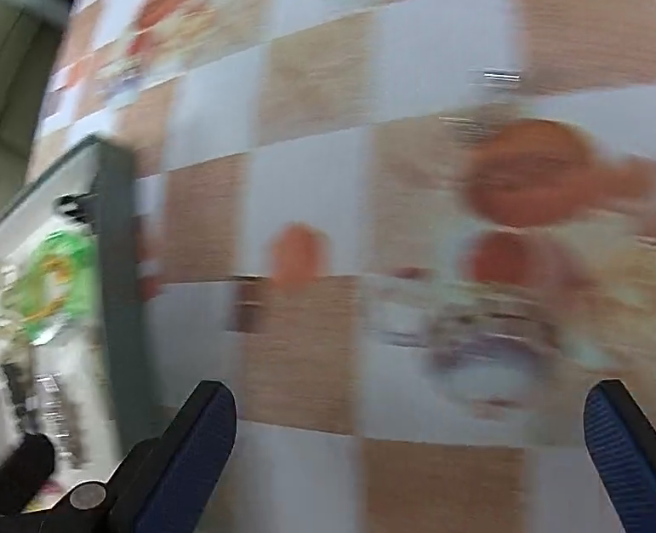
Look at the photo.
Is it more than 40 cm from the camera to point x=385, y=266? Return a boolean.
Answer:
false
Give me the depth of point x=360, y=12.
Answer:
Depth: 23 cm.
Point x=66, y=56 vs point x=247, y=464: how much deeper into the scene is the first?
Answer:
It's 18 cm farther away.
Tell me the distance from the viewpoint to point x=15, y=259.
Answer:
I'd say 38 cm.
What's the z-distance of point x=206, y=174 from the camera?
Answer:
The camera is 27 cm from point x=206, y=174.
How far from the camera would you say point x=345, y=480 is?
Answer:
That's 20 cm.
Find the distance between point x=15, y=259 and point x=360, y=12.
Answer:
It comes to 33 cm.
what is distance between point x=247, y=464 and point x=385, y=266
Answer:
They're about 11 cm apart.
